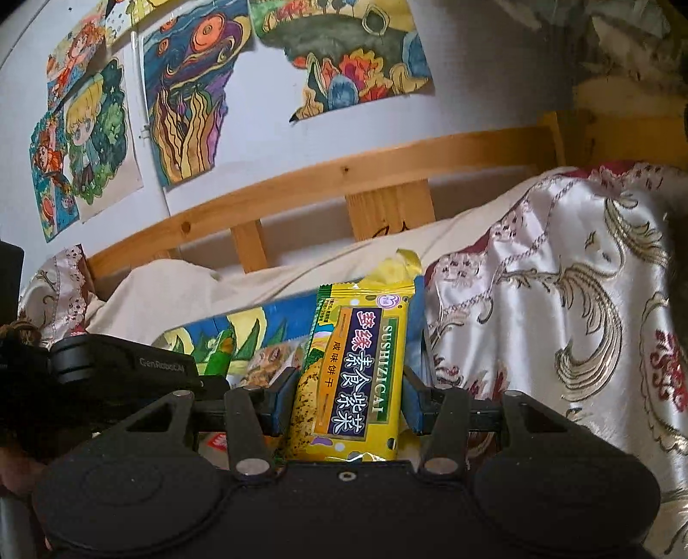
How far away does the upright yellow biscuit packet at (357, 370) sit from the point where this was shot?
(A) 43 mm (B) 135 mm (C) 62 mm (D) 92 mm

(B) 135 mm

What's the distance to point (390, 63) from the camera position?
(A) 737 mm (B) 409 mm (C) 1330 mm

(B) 409 mm

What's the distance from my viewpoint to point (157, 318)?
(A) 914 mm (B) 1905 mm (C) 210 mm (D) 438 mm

(D) 438 mm

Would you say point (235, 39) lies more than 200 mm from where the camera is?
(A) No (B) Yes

(B) Yes

